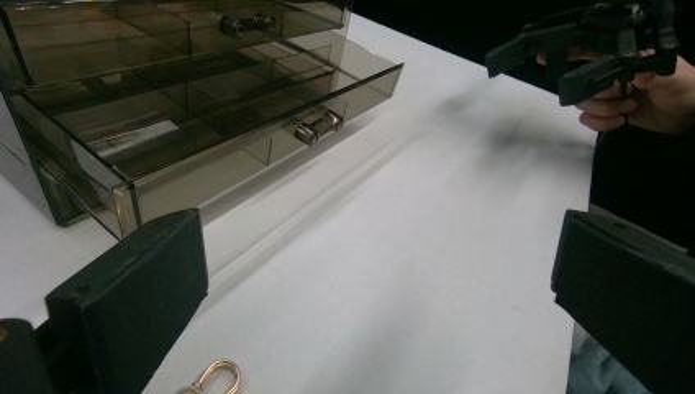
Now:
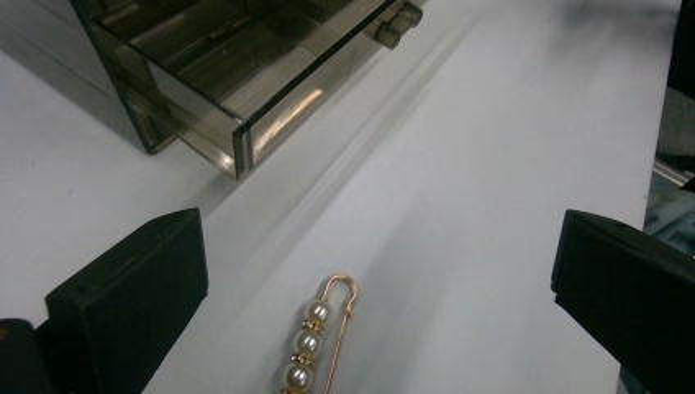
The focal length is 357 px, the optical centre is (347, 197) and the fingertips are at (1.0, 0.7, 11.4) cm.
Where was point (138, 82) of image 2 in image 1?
[57, 153]
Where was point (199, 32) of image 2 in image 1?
[132, 116]
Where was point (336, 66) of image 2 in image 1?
[252, 153]
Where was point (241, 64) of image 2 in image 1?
[171, 150]
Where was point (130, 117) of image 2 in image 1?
[41, 184]
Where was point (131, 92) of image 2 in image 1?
[48, 161]
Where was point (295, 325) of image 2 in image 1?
out of view
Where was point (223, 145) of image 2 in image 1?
[113, 206]
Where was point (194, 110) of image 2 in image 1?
[99, 178]
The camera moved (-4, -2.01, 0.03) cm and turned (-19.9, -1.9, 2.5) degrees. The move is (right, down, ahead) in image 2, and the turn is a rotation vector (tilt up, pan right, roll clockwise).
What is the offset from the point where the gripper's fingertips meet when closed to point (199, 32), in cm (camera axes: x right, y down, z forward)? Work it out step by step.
In image 1: (132, 116)
Lens distortion: small
Corrected for the turn = (132, 116) rotated by (19.9, 1.9, -2.5) degrees = (111, -17)
Disparity in x = 111 - 199 = -88 px
Pixels from centre = 111 - 347 = -236 px
Depth = (focal length × move right - pixels from centre × move ahead) / disparity = (357 × (-4) - (-236) × 0.03) / (-88) = (-1428 - (-7.08)) / (-88) = -1420.92 / (-88) = 16.1 cm
Right of the camera = (x - centre x) × depth / focal length = (199 - 347) × 16.1 / 357 = -6.7 cm
Down from the camera = (y - centre y) × depth / focal length = (32 - 197) × 16.1 / 357 = -7.4 cm
From the fingertips = (right, down, depth) - fingertips = (-6.7, -7.4, 16.1) - (1.0, 0.7, 11.4) = (-7.7, -8.1, 4.7) cm
Would closing now pinch that exact spot? no
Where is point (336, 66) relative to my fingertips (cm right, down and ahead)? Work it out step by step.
In image 1: (252, 153)
Lens distortion: small
Corrected for the turn = (252, 153) rotated by (19.9, 1.9, -2.5) degrees = (250, 21)
Disparity in x = 250 - 336 = -86 px
Pixels from centre = 250 - 347 = -97 px
Depth = (focal length × move right - pixels from centre × move ahead) / disparity = (357 × (-4) - (-97) × 0.03) / (-86) = (-1428 - (-2.91)) / (-86) = -1425.09 / (-86) = 16.6 cm
Right of the camera = (x - centre x) × depth / focal length = (336 - 347) × 16.6 / 357 = -0.5 cm
Down from the camera = (y - centre y) × depth / focal length = (66 - 197) × 16.6 / 357 = -6.1 cm
From the fingertips = (right, down, depth) - fingertips = (-0.5, -6.1, 16.6) - (1.0, 0.7, 11.4) = (-1.5, -6.8, 5.2) cm
Would closing now pinch that exact spot? no
